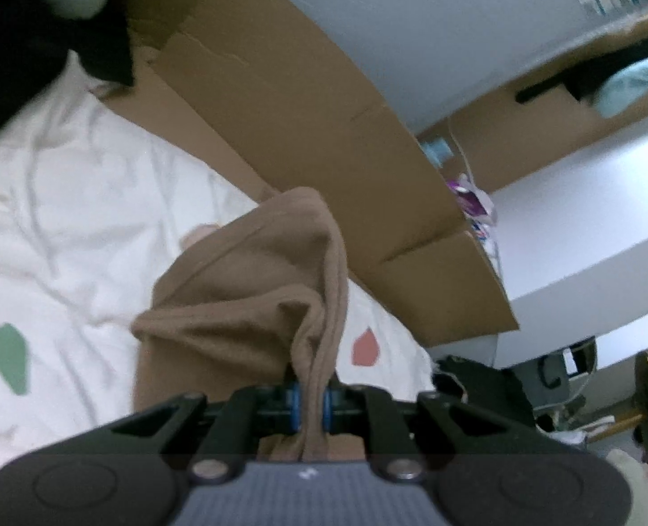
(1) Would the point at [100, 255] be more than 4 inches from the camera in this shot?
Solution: yes
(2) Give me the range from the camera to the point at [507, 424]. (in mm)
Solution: 66
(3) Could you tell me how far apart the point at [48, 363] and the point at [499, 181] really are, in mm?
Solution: 827
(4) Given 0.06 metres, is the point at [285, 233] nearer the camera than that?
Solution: no
